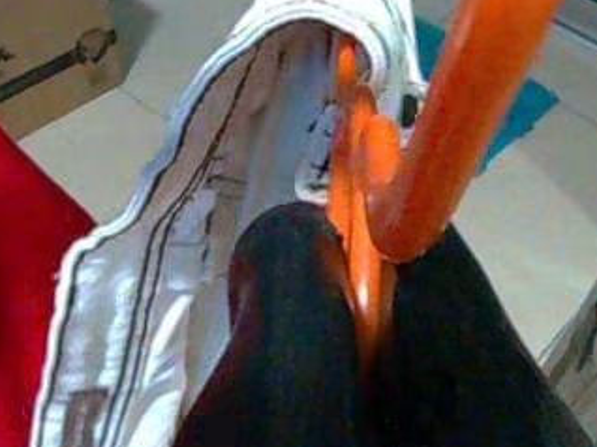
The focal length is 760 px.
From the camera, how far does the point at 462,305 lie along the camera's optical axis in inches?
2.65

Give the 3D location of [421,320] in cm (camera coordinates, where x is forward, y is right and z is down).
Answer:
(6.7, 1.1, 0.8)

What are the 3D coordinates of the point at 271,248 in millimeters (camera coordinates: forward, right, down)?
(75, -3, 2)

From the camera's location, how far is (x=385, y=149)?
0.080m

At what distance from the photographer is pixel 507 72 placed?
5.5cm

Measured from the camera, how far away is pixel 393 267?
7.3cm

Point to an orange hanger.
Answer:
(520, 0)

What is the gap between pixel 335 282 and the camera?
7.1cm

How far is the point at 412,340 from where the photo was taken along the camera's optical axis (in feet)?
0.217

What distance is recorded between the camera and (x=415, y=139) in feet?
0.204

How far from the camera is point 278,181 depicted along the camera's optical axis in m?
0.125

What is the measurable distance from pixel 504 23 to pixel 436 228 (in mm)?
21
